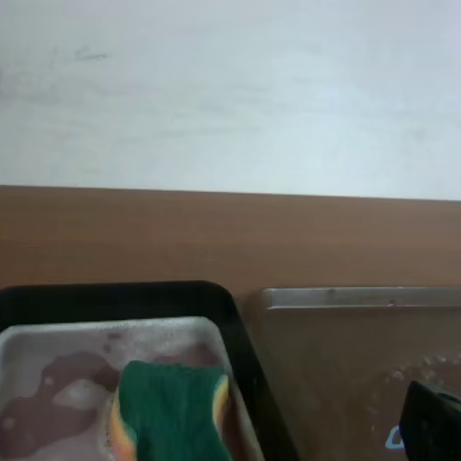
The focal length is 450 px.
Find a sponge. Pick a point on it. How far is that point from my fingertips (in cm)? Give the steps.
Where the fingertips would meet: pixel (181, 408), depth ≈ 9.5 cm
Sponge: pixel (173, 395), depth ≈ 26.8 cm
Forward = object depth − fingertip depth = 26.8 − 9.5 = 17.3 cm
Right of the fingertips ≈ -0.7 cm
Down from the fingertips ≈ 5.4 cm
Total distance = √(forward² + right² + down²) = √(17.3² + (-0.7)² + 5.4²) = 18.1 cm
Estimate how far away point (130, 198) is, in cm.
59.9
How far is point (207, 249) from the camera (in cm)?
49.6
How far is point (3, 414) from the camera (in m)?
0.28
